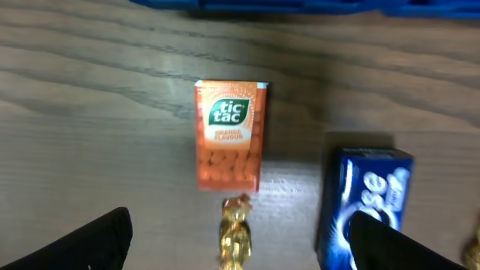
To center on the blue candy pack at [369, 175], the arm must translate right.
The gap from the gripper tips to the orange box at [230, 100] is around 6.5 cm.
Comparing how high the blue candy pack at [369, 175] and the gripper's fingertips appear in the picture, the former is higher.
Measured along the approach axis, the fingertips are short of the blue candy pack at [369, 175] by 4.1 cm.
